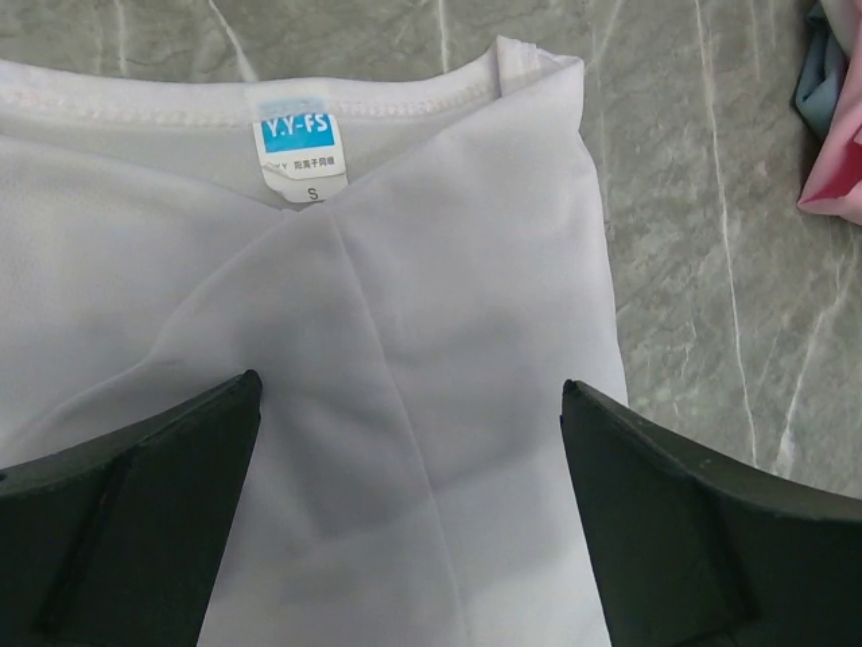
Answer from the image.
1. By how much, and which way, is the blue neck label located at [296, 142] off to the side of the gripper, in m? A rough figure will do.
left 0.04 m
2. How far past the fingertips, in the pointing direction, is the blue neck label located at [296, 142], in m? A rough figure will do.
approx. 0.07 m
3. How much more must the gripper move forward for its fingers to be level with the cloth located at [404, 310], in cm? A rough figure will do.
approx. 3 cm
